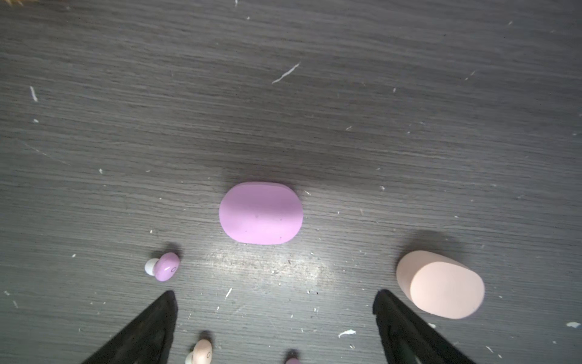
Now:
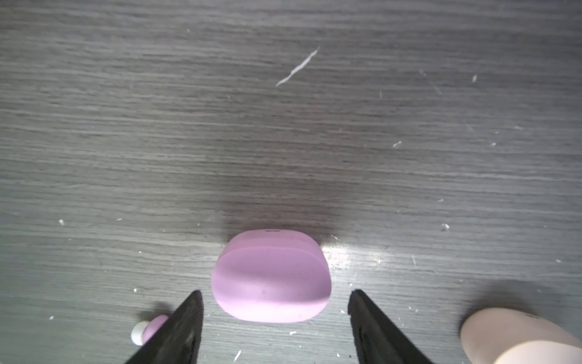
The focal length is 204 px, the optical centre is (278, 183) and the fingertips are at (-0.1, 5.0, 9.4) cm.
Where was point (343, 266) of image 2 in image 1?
[313, 216]
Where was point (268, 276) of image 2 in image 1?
[260, 206]
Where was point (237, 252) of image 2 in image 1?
[239, 189]
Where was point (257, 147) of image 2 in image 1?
[256, 123]
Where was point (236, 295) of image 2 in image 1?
[237, 219]
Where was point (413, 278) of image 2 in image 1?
[361, 227]
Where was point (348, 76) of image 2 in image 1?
[318, 81]
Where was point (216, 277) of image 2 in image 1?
[223, 207]
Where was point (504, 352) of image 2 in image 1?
[417, 271]
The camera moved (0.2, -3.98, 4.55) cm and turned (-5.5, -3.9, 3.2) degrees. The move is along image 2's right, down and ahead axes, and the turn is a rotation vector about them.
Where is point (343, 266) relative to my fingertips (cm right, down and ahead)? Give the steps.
In image 1: (313, 216)
Lens distortion: small
Without the rotation = (313, 216) rotated by (5.5, 3.9, -3.2) degrees = (328, 194)
Shift in y = 194 - 266 = -72 px
Pixels from centre = 194 - 183 = 11 px
Depth = (focal length * move down - pixels from centre * move ahead) / shift = (204 * (-3.98) - 11 * 4.55) / (-72) = (-811.92 - 50.05) / (-72) = -861.97 / (-72) = 12.0 cm
Right of the camera ≈ 3.8 cm
Down from the camera ≈ 4.6 cm
Offset = (right, down, depth) - fingertips = (3.8, 4.6, 12.0) - (-0.1, 5.0, 9.4) = (3.9, -0.4, 2.6) cm
Between the fingers? no
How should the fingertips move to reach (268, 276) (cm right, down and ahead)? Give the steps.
In image 1: (260, 206)
Lens distortion: small
Without the rotation = (260, 206) rotated by (5.5, 3.9, -3.2) degrees = (275, 187)
Shift in y = 187 - 276 = -89 px
Pixels from centre = 187 - 183 = 4 px
Depth = (focal length * move down - pixels from centre * move ahead) / shift = (204 * (-3.98) - 4 * 4.55) / (-89) = (-811.92 - 18.2) / (-89) = -830.12 / (-89) = 9.3 cm
Right of the camera ≈ -0.5 cm
Down from the camera ≈ 4.0 cm
Offset = (right, down, depth) - fingertips = (-0.5, 4.0, 9.3) - (-0.1, 5.0, 9.4) = (-0.4, -1.0, -0.1) cm
Between the fingers? yes
